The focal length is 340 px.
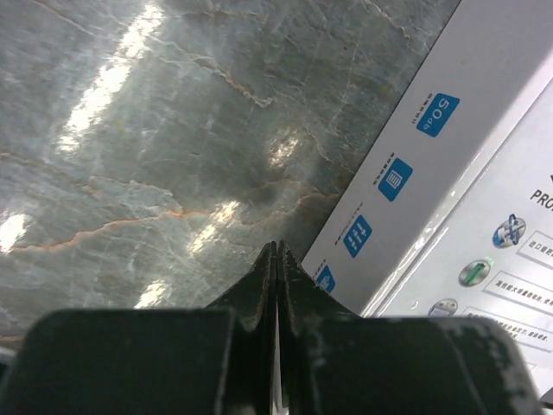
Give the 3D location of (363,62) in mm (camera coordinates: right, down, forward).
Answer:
(35, -63, 145)

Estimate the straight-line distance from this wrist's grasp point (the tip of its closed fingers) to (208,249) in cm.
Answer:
4.5

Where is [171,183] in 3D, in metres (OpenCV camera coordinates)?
(-0.050, -0.012, 0.155)

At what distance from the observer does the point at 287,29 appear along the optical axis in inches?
5.26

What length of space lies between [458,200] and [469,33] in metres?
0.068

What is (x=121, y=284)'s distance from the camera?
0.579ft

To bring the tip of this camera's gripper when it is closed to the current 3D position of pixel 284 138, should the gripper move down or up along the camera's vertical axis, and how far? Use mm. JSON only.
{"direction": "up", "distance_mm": 51}

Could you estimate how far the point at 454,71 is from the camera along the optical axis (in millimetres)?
130

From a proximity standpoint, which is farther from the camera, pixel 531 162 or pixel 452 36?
pixel 452 36

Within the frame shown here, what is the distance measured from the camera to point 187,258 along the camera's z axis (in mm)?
176

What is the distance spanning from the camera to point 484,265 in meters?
0.130

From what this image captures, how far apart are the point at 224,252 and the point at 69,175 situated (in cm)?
7.9

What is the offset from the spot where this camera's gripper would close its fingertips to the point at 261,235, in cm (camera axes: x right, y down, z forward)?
(-0.9, -0.5, 2.8)

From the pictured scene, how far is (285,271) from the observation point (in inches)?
4.36

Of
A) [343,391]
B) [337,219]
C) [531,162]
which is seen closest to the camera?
[343,391]

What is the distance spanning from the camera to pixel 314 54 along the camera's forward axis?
0.459 ft

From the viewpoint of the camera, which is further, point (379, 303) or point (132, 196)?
point (132, 196)

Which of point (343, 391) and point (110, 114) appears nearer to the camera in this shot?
point (343, 391)

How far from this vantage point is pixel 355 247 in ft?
0.486

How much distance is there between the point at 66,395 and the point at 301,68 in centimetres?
13.8

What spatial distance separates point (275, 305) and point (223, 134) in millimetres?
87

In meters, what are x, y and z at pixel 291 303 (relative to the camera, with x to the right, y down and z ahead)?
(0.003, 0.023, 0.084)

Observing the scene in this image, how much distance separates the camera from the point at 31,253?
6.26 inches

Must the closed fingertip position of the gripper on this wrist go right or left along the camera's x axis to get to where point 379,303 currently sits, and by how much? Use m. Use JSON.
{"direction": "right", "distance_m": 0.040}

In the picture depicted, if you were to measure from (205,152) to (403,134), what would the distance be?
87mm

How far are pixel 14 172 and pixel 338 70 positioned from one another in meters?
0.144

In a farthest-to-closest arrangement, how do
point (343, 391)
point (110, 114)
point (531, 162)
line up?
point (110, 114)
point (531, 162)
point (343, 391)
